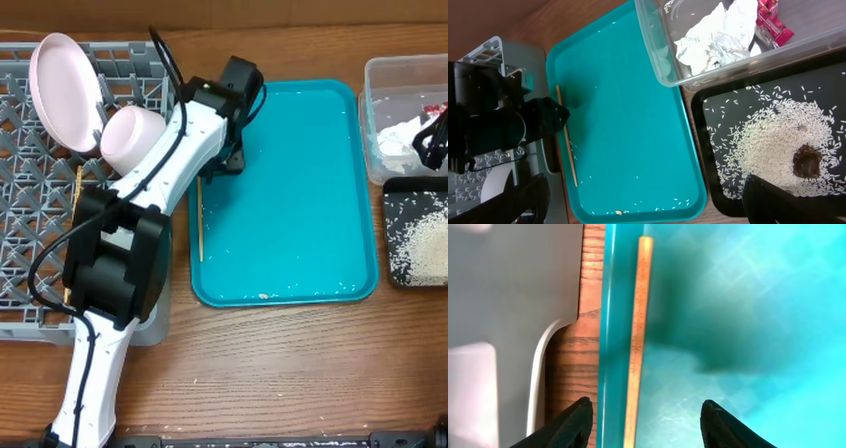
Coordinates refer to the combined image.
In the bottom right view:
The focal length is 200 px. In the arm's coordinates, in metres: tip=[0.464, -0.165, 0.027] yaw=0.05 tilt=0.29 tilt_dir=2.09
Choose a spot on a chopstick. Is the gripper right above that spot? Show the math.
Chopstick: at (641, 317)
Spot straight below the gripper: (651, 386)
Gap right in the picture ≈ -0.006 m
Gap up in the picture ≈ 0.040 m
Picture right, in the arm's axes = (cos(yaw), sin(yaw)) = (cos(0.05), sin(0.05)) = (0.999, 0.050)
Picture up, in the arm's axes = (-sin(yaw), cos(yaw)) = (-0.050, 0.999)
Move = gap right × picture right + gap up × picture up = -0.006 × (0.999, 0.050) + 0.040 × (-0.050, 0.999) = (-0.008, 0.040) m
Target = tip + move = (0.464, -0.165) + (-0.008, 0.040) = (0.456, -0.125) m
Distance to move = √((-0.008)² + 0.040²) = 0.041 m
Lined up (within 0.02 m)? 0.041 ≥ 0.02, so no
